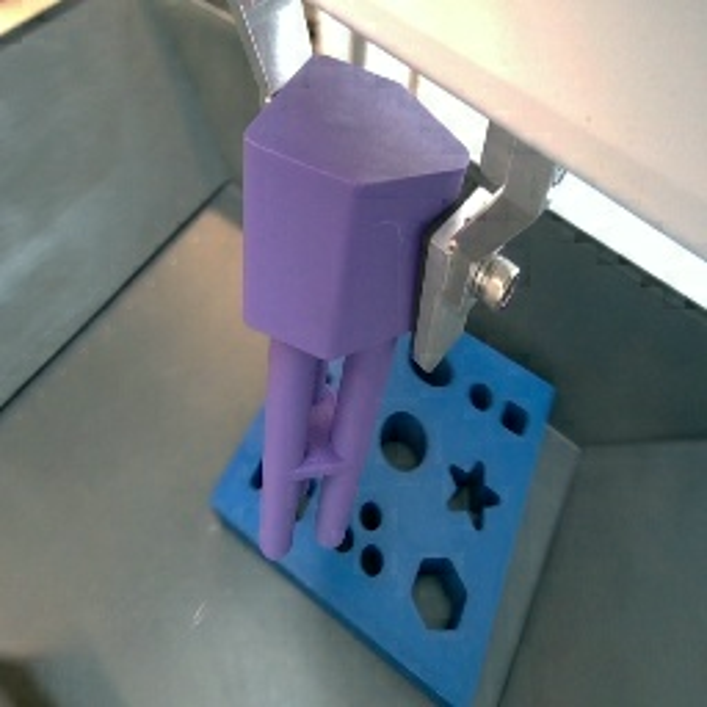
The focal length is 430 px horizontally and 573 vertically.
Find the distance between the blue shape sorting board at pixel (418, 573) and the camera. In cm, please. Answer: 37.7
